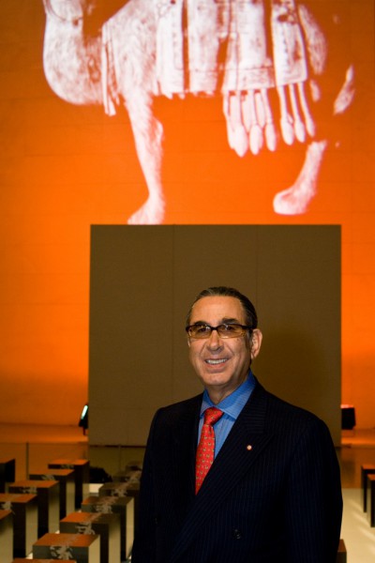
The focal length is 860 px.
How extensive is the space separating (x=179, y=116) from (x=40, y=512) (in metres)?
12.0

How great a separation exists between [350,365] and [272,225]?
6.03m

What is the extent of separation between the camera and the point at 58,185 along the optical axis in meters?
18.1

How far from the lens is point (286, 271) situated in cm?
1223

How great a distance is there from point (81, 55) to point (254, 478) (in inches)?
668

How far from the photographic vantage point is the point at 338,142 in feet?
57.6

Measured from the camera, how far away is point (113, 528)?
20.1ft

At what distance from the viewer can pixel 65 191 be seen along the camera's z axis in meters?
18.1

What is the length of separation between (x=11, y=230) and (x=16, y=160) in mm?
1480

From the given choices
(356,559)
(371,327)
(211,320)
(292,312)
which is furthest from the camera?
(371,327)

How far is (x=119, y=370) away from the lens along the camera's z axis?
1262 cm

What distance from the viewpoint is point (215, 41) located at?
58.3 feet

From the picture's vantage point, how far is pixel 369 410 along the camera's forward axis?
17.4 metres

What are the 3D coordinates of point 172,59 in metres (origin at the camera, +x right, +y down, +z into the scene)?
(-0.30, -4.64, 17.92)

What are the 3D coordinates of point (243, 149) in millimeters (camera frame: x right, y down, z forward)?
(1155, -2728, 17719)

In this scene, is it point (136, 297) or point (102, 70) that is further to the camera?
point (102, 70)

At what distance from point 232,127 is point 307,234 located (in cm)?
606

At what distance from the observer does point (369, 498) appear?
8430 mm

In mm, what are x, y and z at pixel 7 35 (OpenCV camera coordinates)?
(-3863, -5267, 18312)

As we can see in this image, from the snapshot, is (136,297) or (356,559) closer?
(356,559)

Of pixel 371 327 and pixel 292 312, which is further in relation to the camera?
pixel 371 327

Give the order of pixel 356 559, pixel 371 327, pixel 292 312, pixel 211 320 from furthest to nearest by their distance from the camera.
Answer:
pixel 371 327, pixel 292 312, pixel 356 559, pixel 211 320

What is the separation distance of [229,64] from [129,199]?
11.4 feet
